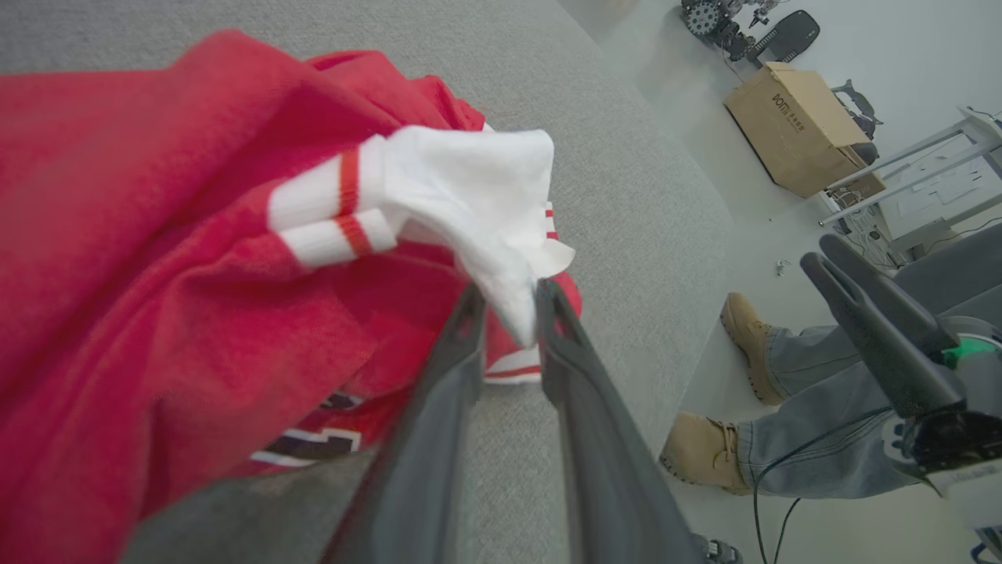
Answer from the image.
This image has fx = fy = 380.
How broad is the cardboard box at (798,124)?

About 67.6 centimeters.

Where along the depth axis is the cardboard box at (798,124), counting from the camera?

About 173.2 centimeters.

